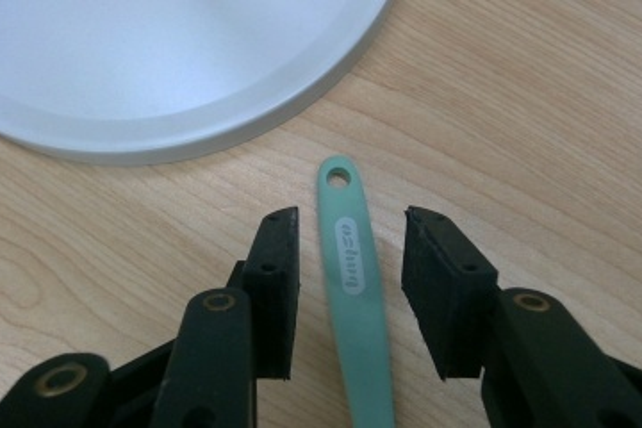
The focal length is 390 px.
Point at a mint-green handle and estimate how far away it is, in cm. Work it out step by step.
Position in the image: (348, 250)
Endpoints: (329, 296), (380, 289)
Size in pixels = sqrt((380 - 329)^2 + (296 - 289)^2) = 51 px
True size: about 1.6 cm
Depth = focal length * true size / size in pixels = 390 * 1.6 / 51 = 12.2 cm
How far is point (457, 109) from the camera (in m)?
0.142
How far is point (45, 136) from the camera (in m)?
0.131
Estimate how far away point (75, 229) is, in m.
0.135
